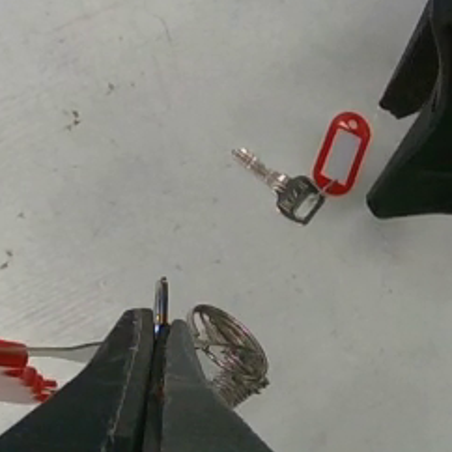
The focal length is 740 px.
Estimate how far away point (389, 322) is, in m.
0.37
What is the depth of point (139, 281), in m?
0.36
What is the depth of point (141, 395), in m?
0.10
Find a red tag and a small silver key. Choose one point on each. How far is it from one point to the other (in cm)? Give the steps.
Red tag: pixel (346, 141), depth ~ 39.0 cm
Small silver key: pixel (301, 197), depth ~ 37.9 cm
Gap in the image plane ~ 4.0 cm
Depth gap = 39.0 - 37.9 = 1.1 cm
Distance = sqrt(gap in the image plane**2 + depth gap**2) = sqrt(4.0**2 + 1.1**2) = 4.1 cm
